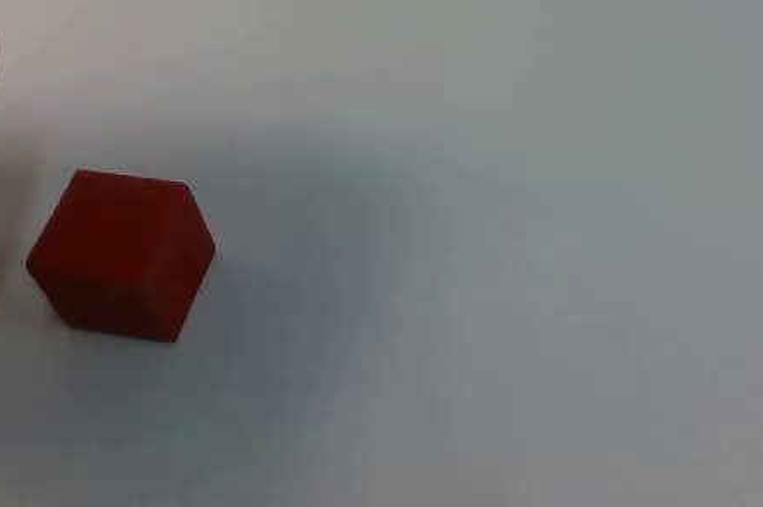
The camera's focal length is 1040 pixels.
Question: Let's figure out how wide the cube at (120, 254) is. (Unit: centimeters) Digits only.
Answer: 6.9

